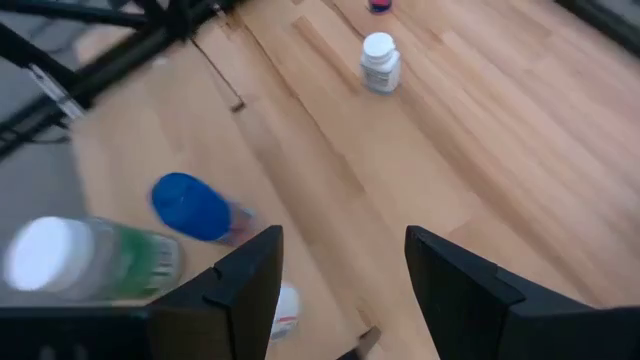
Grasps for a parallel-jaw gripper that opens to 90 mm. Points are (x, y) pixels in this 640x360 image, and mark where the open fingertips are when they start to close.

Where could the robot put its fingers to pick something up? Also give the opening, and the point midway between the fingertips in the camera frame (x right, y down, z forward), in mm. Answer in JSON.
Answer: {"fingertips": [[181, 246], [225, 179]], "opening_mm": 62, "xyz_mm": [-90, 24, 257]}

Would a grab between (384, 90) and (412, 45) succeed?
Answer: No

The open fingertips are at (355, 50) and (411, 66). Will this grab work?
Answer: Yes

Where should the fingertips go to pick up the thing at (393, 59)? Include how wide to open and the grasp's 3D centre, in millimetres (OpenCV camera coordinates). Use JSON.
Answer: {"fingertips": [[353, 65], [406, 56]], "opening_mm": 73, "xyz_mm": [86, -167, 447]}

